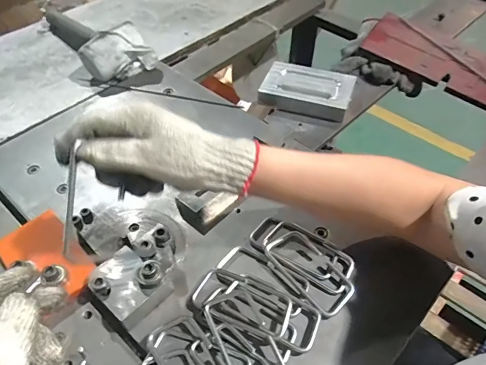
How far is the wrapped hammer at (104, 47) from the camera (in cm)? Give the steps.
Opposite edges: (45, 12), (157, 66)
Real span across the view ~ 22.9 cm
Span in pixels = sqrt((157 - 45)**2 + (66 - 12)**2) = 124 px
Focal length ~ 360 px
Depth = focal length * real span / span in pixels = 360 * 22.9 / 124 = 66.5 cm
